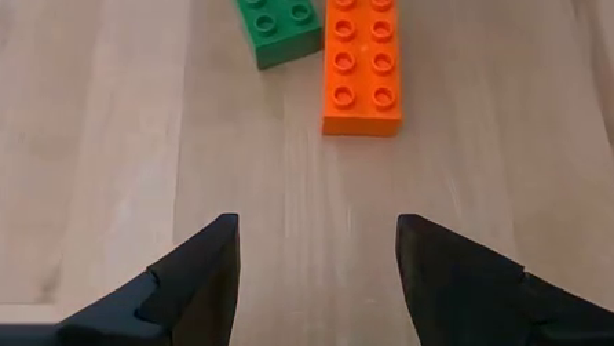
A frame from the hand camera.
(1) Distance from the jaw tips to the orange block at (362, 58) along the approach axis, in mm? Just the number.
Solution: 95
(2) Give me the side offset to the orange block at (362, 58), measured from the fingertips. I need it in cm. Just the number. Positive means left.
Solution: -2.6
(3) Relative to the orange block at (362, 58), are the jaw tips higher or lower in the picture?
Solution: lower
